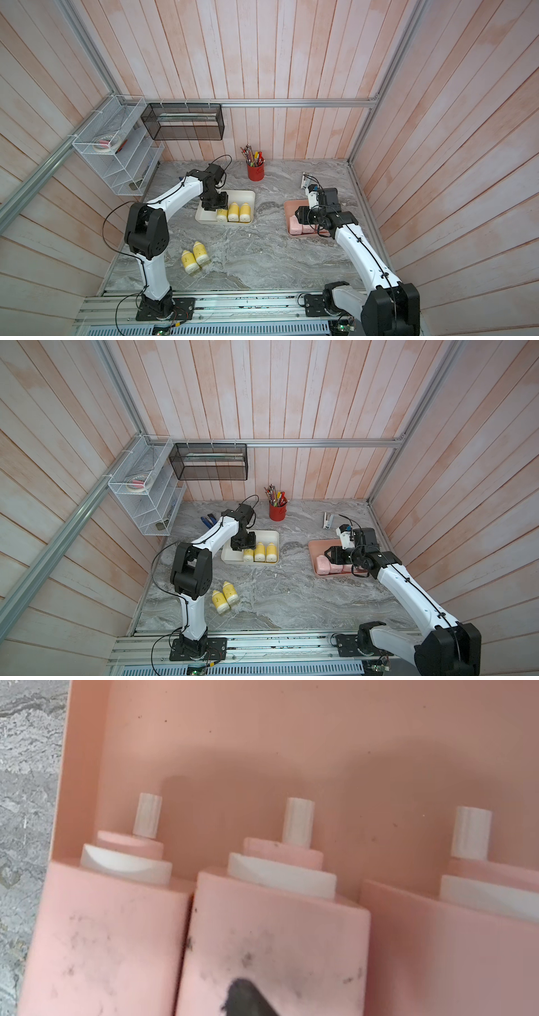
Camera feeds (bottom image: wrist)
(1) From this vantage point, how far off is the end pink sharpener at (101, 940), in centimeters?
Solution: 15.6 centimeters
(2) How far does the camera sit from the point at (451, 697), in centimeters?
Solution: 24.4 centimeters
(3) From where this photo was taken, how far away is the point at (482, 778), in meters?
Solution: 0.244 meters
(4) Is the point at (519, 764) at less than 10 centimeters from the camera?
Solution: no
